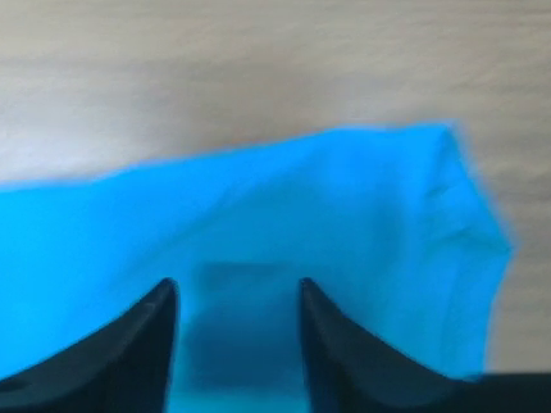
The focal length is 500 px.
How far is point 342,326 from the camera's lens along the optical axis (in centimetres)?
10.5

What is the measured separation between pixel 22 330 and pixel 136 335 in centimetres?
9.2

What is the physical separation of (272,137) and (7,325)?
0.110 m

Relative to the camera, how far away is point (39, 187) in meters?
0.163

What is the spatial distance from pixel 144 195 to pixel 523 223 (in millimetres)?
122

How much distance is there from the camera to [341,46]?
15.7 centimetres

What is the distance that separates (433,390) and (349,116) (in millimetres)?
106

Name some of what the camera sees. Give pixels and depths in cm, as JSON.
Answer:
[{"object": "fabric", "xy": [355, 207], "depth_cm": 16.2}]

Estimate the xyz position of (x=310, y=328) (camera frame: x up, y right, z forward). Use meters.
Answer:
(-0.028, 0.008, 0.114)

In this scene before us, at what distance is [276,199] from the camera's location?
162mm

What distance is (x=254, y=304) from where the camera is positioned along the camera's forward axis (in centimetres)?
16.4

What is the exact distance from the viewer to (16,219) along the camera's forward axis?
16.4 centimetres

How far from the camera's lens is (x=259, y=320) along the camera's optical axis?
165 millimetres

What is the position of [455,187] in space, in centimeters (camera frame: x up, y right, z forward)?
(0.6, 5.7, 16.1)

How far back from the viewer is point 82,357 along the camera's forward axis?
8.8 centimetres
